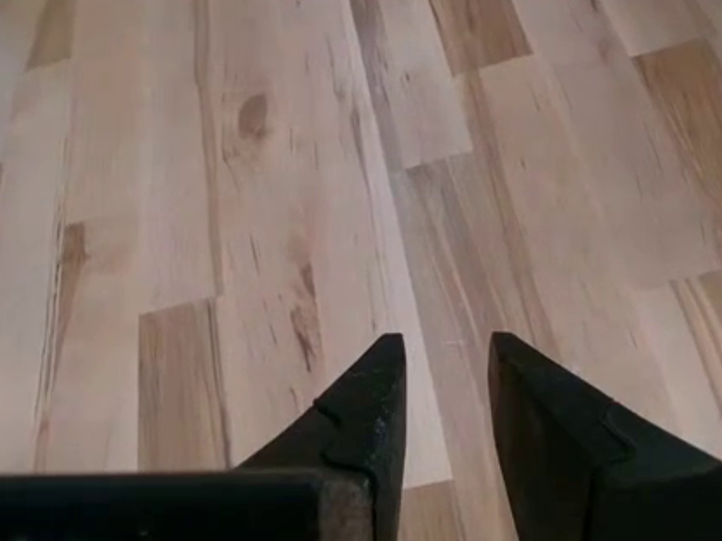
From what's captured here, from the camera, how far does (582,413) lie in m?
0.07

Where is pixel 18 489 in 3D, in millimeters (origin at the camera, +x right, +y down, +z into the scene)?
(-22, 14, 37)

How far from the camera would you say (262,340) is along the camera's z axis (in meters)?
0.26

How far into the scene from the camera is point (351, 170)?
11.16 inches

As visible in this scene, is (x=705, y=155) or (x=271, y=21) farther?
(x=271, y=21)

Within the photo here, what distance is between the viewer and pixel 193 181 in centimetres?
30.4

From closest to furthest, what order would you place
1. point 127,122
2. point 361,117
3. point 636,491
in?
1. point 636,491
2. point 361,117
3. point 127,122

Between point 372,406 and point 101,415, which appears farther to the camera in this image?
point 101,415

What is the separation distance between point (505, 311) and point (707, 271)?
8.4 cm

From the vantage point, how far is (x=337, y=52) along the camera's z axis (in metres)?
0.32

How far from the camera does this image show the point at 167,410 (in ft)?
0.84

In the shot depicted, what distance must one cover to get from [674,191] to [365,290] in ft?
0.47

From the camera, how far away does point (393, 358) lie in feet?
0.30

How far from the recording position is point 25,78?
0.37 m

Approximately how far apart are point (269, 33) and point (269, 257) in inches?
5.82

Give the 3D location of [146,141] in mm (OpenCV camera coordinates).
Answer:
(-120, -73, 323)

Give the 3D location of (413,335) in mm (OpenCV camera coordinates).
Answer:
(23, 28, 242)

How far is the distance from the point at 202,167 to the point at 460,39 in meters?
0.16

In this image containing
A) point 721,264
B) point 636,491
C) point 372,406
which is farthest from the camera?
point 721,264

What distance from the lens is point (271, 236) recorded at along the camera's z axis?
0.914ft

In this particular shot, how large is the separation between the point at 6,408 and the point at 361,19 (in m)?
0.27

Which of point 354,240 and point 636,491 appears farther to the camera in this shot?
point 354,240

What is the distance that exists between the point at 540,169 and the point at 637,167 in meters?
0.04
